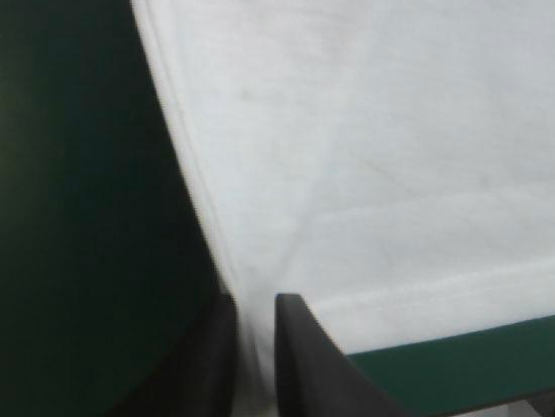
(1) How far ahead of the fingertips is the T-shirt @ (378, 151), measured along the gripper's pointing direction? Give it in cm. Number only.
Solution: 5.0
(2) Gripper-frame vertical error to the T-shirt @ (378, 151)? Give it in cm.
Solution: 3.0 up
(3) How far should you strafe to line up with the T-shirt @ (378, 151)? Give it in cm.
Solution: 3.8 right
